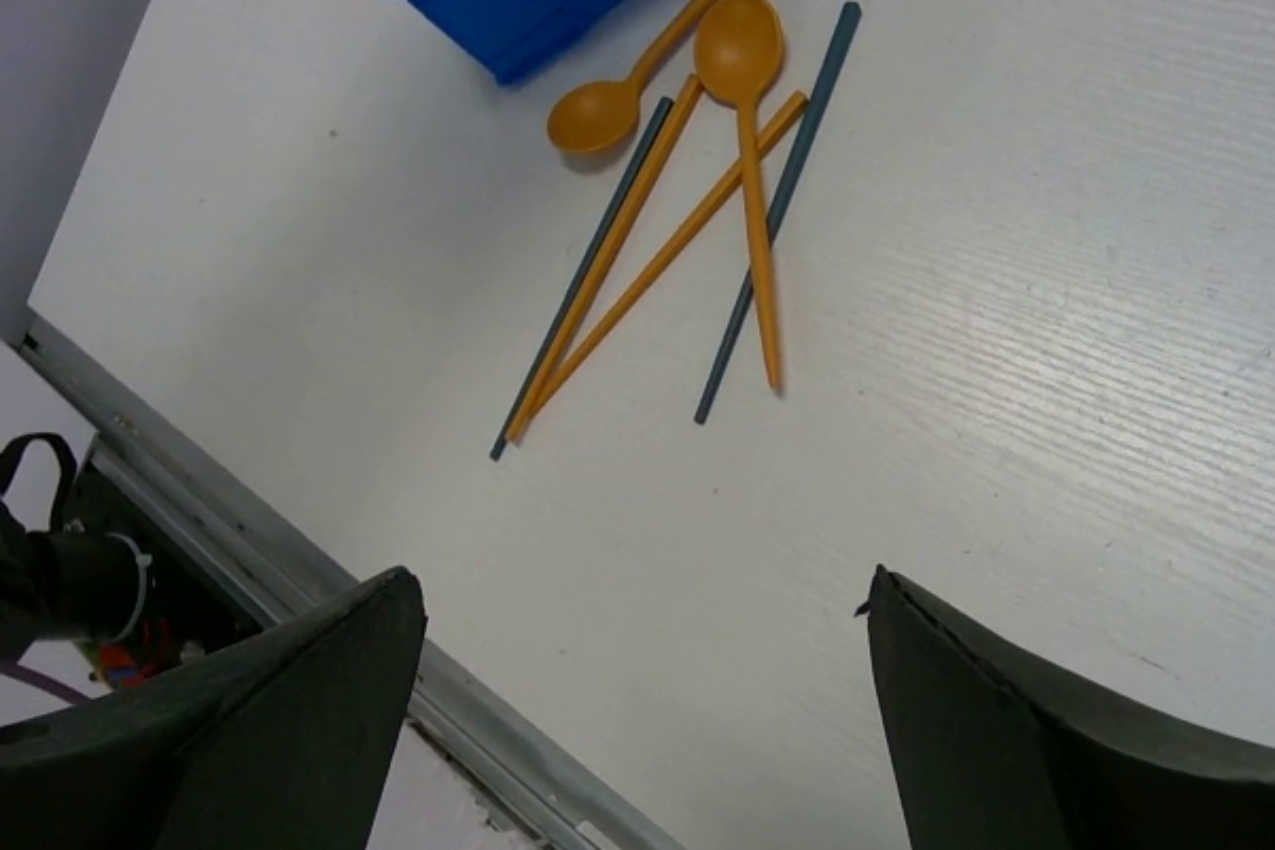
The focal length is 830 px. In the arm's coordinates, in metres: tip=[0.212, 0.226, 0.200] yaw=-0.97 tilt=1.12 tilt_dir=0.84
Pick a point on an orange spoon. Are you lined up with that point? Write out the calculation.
Orange spoon: at (597, 117)
Where the gripper would land if it went straight down: (884, 619)
Gap right in the image ≈ -0.118 m
Gap up in the image ≈ 0.231 m
Image right, in the arm's axes = (cos(yaw), sin(yaw)) = (cos(-0.97), sin(-0.97)) = (0.565, -0.825)
Image up, in the arm's axes = (-sin(yaw), cos(yaw)) = (0.825, 0.565)
Move = gap right × image right + gap up × image up = -0.118 × (0.565, -0.825) + 0.231 × (0.825, 0.565) = (0.124, 0.228) m
New position = tip + move = (0.212, 0.226) + (0.124, 0.228) = (0.336, 0.454) m
Distance to move = √(0.124² + 0.228²) = 0.260 m
Lined up (within 0.02 m)? 0.260 ≥ 0.02, so no
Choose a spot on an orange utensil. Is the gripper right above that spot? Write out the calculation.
Orange utensil: at (794, 107)
Where the gripper would land if it went straight down: (884, 619)
Gap right in the image ≈ -0.026 m
Gap up in the image ≈ 0.214 m
Image right, in the arm's axes = (cos(yaw), sin(yaw)) = (cos(-0.97), sin(-0.97)) = (0.565, -0.825)
Image up, in the arm's axes = (-sin(yaw), cos(yaw)) = (0.825, 0.565)
Move = gap right × image right + gap up × image up = -0.026 × (0.565, -0.825) + 0.214 × (0.825, 0.565) = (0.162, 0.142) m
New position = tip + move = (0.212, 0.226) + (0.162, 0.142) = (0.374, 0.368) m
Distance to move = √(0.162² + 0.142²) = 0.215 m
Lined up (within 0.02 m)? 0.215 ≥ 0.02, so no
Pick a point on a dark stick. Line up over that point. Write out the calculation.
Dark stick: at (851, 15)
Where the gripper would land if it went straight down: (884, 619)
Gap right in the image ≈ 0.000 m
Gap up in the image ≈ 0.250 m
Image right, in the arm's axes = (cos(yaw), sin(yaw)) = (cos(-0.97), sin(-0.97)) = (0.565, -0.825)
Image up, in the arm's axes = (-sin(yaw), cos(yaw)) = (0.825, 0.565)
Move = gap right × image right + gap up × image up = 0.000 × (0.565, -0.825) + 0.250 × (0.825, 0.565) = (0.206, 0.141) m
New position = tip + move = (0.212, 0.226) + (0.206, 0.141) = (0.418, 0.367) m
Distance to move = √(0.206² + 0.141²) = 0.250 m
Already lined up (within 0.02 m)? 0.250 ≥ 0.02, so no
